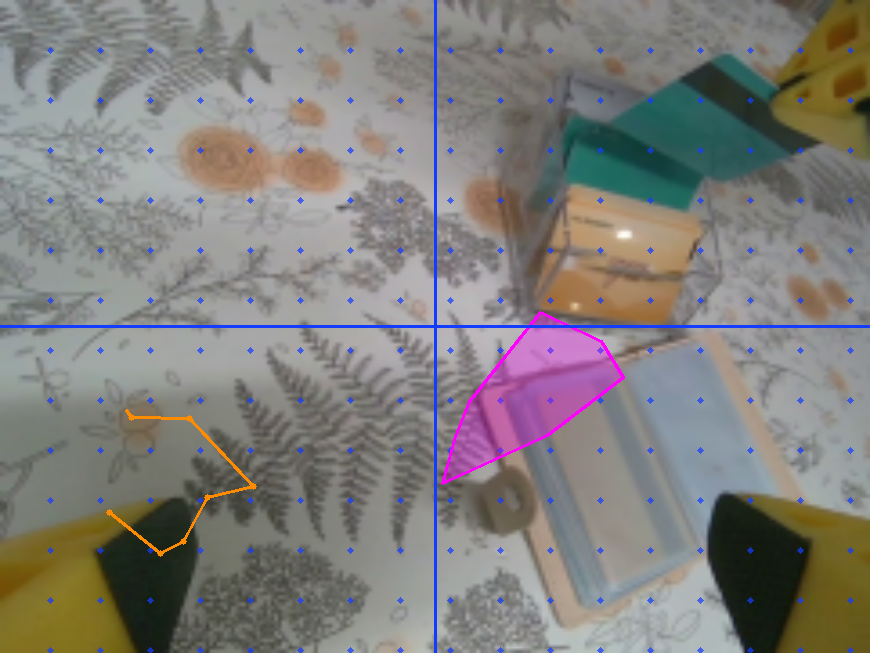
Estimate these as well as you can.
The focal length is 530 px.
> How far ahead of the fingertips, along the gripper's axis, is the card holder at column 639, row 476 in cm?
12.4cm
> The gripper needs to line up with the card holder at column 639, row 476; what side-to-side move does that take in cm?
right by 9.2cm
